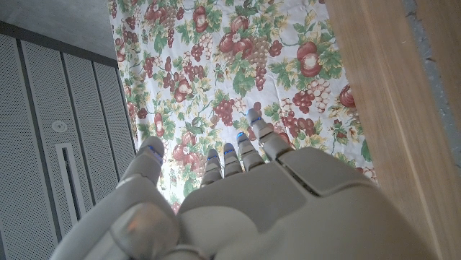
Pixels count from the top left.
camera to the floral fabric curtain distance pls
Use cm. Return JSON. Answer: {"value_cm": 63.0}
